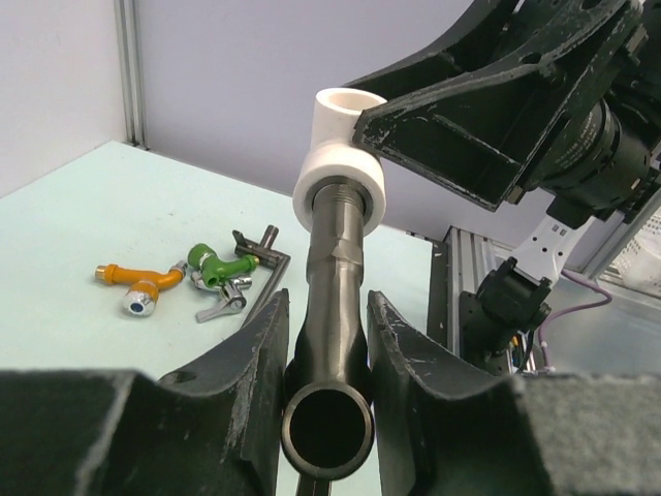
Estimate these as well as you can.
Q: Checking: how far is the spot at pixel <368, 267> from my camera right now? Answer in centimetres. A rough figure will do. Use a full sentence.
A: From where the picture was taken, the spot at pixel <368, 267> is about 70 cm away.
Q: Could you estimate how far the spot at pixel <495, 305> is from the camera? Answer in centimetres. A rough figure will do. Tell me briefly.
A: The spot at pixel <495, 305> sits 53 cm from the camera.
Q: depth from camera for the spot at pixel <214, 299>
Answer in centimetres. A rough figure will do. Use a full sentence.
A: In camera coordinates, the spot at pixel <214, 299> has a depth of 57 cm.
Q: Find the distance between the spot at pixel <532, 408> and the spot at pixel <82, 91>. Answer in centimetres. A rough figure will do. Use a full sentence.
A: The real-world distance between the spot at pixel <532, 408> and the spot at pixel <82, 91> is approximately 89 cm.
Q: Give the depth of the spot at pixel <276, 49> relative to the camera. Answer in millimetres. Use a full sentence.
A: From where the picture was taken, the spot at pixel <276, 49> is about 733 mm away.
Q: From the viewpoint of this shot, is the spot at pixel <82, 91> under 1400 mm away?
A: yes
